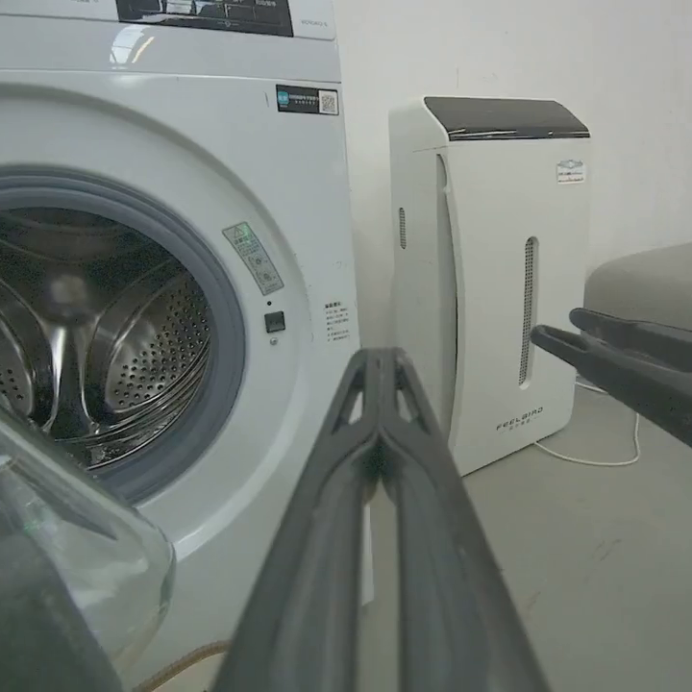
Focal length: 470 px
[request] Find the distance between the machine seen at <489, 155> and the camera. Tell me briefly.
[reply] Looking through the camera, the machine seen at <489, 155> is about 0.791 meters away.
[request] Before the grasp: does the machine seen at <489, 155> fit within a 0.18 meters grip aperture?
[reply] Nope
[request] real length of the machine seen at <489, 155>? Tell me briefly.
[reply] Taking its longest dimension, the machine seen at <489, 155> measures about 0.738 meters.
